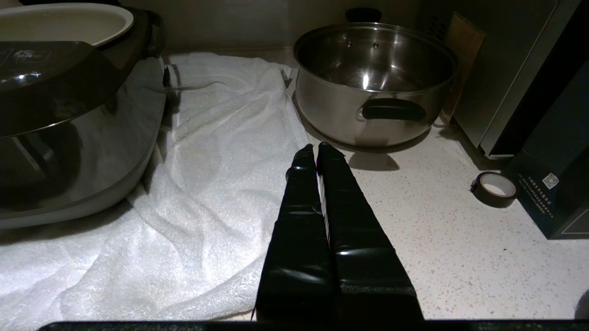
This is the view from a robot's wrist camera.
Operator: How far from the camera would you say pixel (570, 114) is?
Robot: 0.332 m
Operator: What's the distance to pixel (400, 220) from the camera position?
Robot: 0.372 m
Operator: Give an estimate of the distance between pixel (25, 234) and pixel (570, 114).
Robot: 0.631 m
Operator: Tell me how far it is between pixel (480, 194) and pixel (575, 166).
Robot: 0.101 m
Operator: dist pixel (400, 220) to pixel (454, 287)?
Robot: 0.092 m
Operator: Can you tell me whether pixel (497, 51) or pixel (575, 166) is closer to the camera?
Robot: pixel (575, 166)
